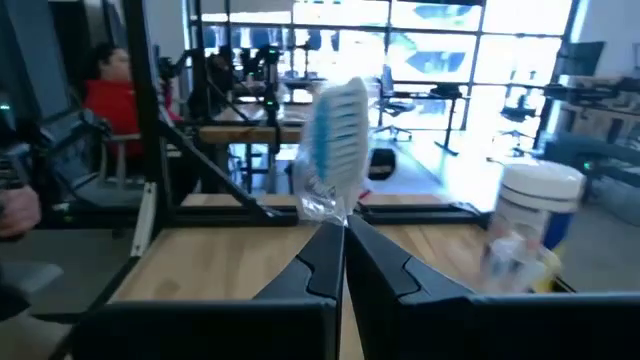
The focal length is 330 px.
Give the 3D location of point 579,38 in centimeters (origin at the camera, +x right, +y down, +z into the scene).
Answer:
(288.4, -152.4, 355.4)

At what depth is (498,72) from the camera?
4340mm

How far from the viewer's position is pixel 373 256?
75mm

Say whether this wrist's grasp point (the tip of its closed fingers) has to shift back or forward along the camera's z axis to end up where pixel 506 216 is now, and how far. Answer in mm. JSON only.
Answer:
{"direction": "forward", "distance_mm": 400}

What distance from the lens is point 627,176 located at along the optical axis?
2.831m

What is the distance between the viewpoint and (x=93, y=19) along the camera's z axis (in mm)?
2922

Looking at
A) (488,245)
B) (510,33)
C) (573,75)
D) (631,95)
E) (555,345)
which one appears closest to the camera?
(555,345)

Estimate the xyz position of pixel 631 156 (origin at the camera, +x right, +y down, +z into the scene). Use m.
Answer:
(2.668, -0.169, 2.744)

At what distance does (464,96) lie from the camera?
4.472 metres

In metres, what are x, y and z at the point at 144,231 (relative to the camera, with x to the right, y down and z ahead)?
(-0.347, 0.110, 0.643)

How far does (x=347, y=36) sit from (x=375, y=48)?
41.9cm

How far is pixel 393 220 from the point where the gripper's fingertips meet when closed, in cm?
67.6

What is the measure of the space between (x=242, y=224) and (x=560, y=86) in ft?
13.551

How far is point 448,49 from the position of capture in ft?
14.461

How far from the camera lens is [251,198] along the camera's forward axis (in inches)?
28.58

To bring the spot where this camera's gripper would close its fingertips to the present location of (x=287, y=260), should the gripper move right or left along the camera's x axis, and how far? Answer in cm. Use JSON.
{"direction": "left", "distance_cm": 7.0}

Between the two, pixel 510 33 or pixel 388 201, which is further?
pixel 510 33

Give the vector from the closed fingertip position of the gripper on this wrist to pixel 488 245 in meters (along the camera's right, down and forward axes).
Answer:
(0.282, 0.101, 0.448)

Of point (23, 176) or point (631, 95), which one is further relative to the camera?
point (631, 95)

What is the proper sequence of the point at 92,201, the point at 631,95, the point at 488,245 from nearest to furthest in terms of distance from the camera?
1. the point at 488,245
2. the point at 92,201
3. the point at 631,95

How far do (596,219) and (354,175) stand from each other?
3.494 meters

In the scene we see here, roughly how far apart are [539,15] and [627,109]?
1.824 meters

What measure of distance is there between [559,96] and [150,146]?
164.88 inches

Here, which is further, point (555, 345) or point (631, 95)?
point (631, 95)

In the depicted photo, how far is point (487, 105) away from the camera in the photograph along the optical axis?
4349 mm

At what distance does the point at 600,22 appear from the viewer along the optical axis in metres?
3.374

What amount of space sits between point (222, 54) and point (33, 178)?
2193mm
